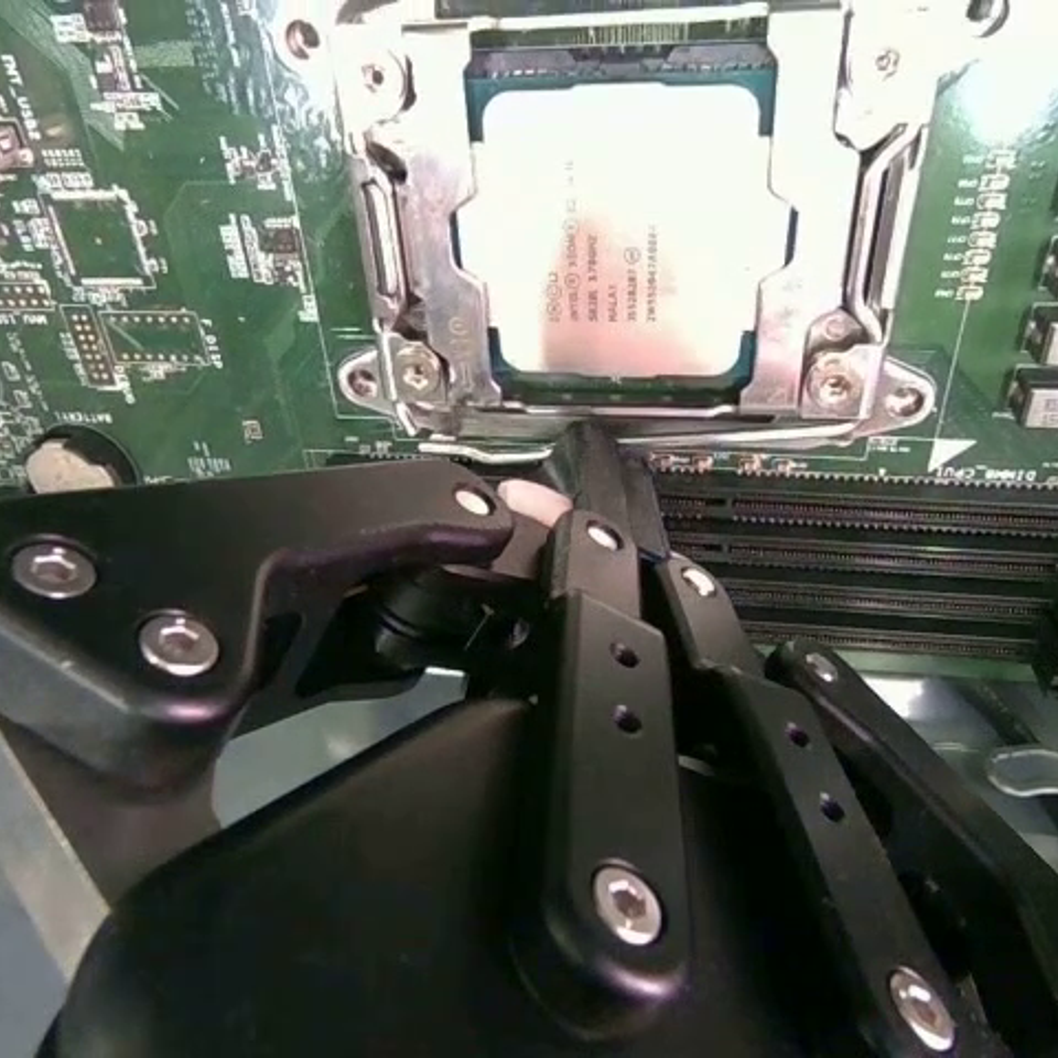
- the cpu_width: 0.05 m
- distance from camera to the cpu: 0.13 m
